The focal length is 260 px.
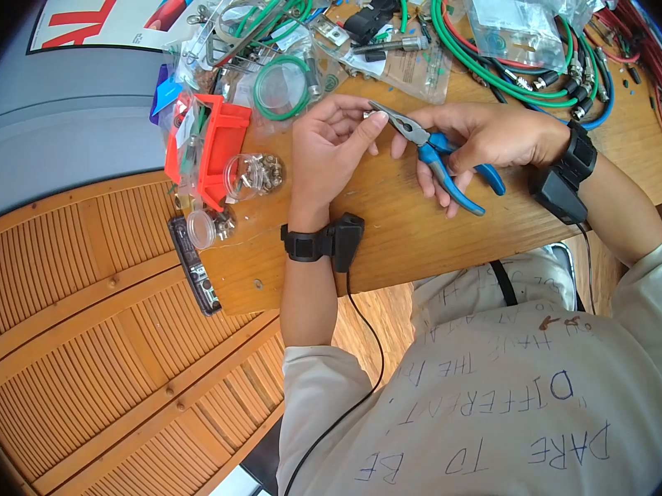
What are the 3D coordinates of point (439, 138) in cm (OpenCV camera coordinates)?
(10.2, -10.5, 21.2)

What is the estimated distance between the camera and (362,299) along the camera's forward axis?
1.226 meters

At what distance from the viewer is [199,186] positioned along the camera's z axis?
1.074ft

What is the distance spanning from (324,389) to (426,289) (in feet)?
0.859

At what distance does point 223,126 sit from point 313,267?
232 mm

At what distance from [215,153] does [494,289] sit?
0.462 meters

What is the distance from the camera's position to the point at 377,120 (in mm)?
218

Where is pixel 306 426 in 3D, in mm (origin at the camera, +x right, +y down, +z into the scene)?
(-32, 212, 249)

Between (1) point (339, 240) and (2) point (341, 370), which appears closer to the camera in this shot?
(1) point (339, 240)

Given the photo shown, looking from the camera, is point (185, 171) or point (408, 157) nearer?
point (408, 157)

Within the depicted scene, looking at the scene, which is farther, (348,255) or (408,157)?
(348,255)

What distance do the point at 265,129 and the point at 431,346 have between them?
0.402 m

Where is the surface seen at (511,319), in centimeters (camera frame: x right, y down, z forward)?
(23.8, 9.3, 26.4)

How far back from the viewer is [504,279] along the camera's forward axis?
342 millimetres

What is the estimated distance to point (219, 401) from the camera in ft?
2.565

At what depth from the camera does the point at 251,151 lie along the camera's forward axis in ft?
1.193

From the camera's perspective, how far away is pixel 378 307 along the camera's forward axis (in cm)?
121.0

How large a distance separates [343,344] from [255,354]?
1.776ft

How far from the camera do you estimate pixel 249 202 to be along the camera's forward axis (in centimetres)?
39.6

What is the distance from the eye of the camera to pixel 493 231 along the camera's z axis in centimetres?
24.7

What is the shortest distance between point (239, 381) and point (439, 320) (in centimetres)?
86.2
